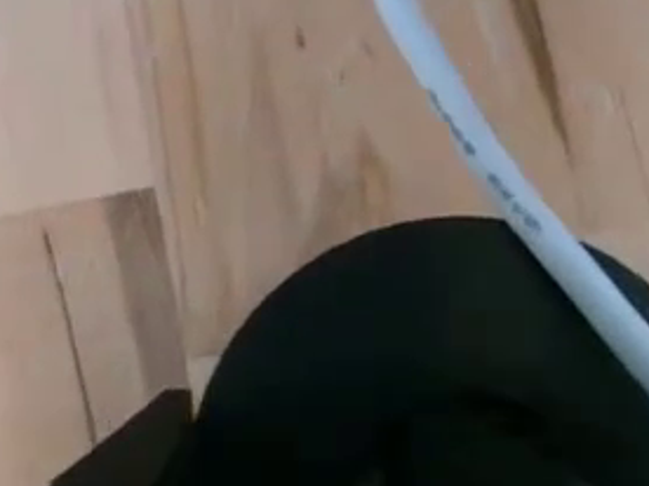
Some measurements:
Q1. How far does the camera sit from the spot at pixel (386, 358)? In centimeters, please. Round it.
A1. Roughly 10 cm.

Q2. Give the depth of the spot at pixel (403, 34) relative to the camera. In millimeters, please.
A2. About 136 mm.

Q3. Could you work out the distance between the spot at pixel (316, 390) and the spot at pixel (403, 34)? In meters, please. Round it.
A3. 0.07 m or so.

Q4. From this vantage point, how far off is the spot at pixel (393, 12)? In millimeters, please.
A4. Depth: 136 mm.

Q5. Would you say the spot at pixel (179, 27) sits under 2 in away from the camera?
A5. no

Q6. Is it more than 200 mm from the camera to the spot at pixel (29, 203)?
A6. no

